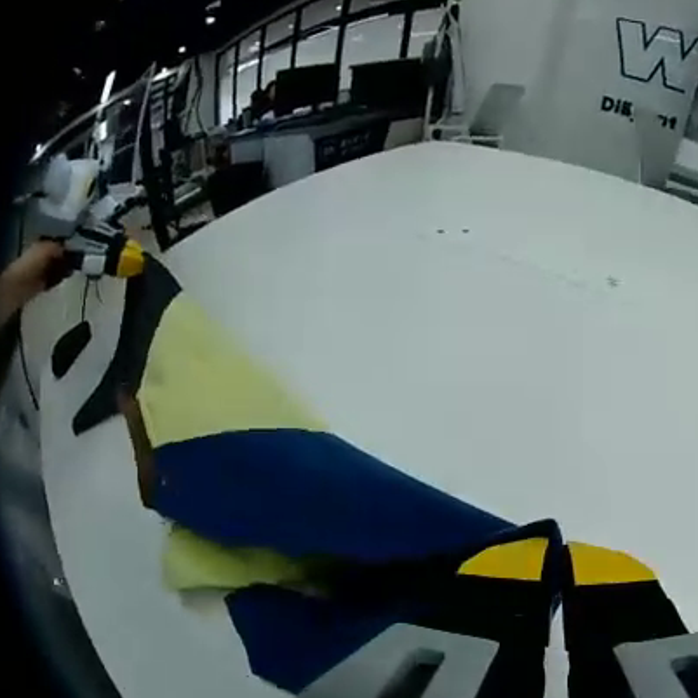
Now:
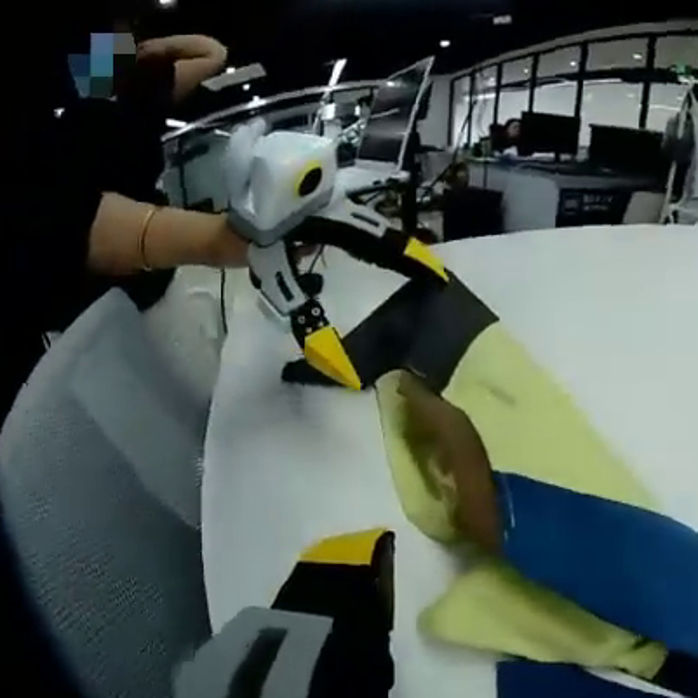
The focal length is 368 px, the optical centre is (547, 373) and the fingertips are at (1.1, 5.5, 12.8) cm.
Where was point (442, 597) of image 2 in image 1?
[165, 554]
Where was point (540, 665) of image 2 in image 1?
[247, 592]
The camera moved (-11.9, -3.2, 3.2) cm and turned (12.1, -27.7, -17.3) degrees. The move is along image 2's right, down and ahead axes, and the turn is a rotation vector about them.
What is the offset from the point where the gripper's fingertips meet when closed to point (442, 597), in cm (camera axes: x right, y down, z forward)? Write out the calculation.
Match in image 1: (165, 554)
Lens distortion: too large to triangulate
Depth by eye ≈ 14.1 cm
Right of the camera ≈ -4.8 cm
Down from the camera ≈ 10.3 cm
Offset = (right, down, depth) − fingertips = (-4.8, 10.3, 14.1) − (1.1, 5.5, 12.8) = (-5.9, 4.8, 1.3) cm
Between the fingers? no
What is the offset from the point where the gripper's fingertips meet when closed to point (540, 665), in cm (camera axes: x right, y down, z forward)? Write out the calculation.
Match in image 1: (247, 592)
Lens distortion: too large to triangulate
Depth by eye ≈ 13.4 cm
Right of the camera ≈ -0.3 cm
Down from the camera ≈ 13.9 cm
Offset = (right, down, depth) − fingertips = (-0.3, 13.9, 13.4) − (1.1, 5.5, 12.8) = (-1.4, 8.4, 0.6) cm
Between the fingers? no
